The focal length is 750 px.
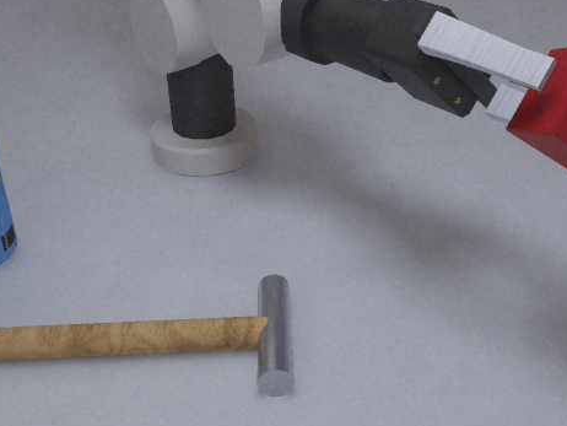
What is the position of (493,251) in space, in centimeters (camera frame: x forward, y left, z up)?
(69.7, -19.7, -3.5)

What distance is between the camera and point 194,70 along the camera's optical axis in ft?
2.566

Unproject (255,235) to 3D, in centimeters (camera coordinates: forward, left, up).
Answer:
(73.1, 2.7, -2.1)

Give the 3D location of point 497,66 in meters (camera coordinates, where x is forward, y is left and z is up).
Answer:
(0.440, -0.128, 0.087)

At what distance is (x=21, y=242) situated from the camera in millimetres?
732

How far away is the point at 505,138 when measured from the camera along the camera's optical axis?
0.884 m

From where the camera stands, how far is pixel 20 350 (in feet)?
1.914

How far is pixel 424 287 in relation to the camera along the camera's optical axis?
65.6 cm

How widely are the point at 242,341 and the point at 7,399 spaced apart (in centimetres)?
17.5

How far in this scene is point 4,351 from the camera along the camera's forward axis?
583mm

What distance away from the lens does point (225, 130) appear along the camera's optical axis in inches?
32.79

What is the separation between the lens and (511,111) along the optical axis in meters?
0.540

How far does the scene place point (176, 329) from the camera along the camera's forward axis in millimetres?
585
